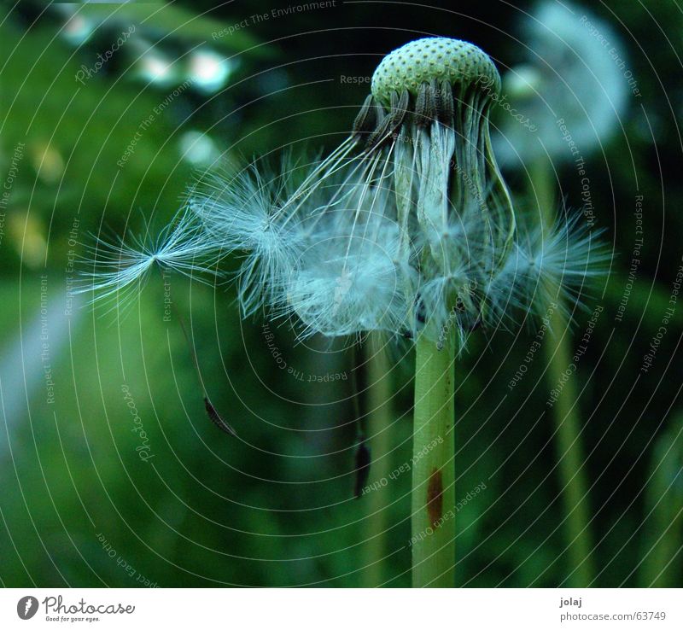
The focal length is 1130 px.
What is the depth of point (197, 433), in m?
0.14
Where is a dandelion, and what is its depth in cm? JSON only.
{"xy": [394, 247], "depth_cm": 11.1}
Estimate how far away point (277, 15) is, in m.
0.13
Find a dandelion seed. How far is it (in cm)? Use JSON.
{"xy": [146, 256], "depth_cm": 12.6}
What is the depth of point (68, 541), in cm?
13.3
